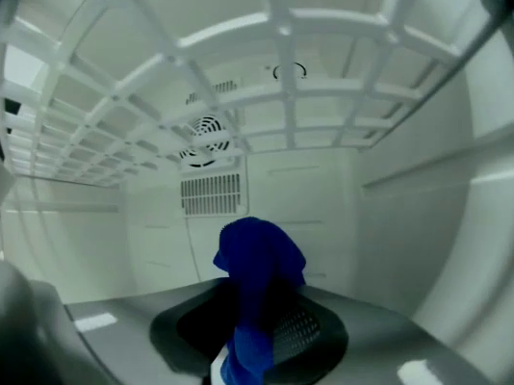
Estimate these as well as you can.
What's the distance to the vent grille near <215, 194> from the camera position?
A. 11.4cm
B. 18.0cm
B.
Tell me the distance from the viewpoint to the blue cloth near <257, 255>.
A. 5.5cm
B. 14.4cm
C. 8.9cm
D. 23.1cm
C.
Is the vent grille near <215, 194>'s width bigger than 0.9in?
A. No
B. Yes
B.
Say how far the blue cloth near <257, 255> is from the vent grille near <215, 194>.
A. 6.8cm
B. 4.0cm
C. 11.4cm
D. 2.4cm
C.
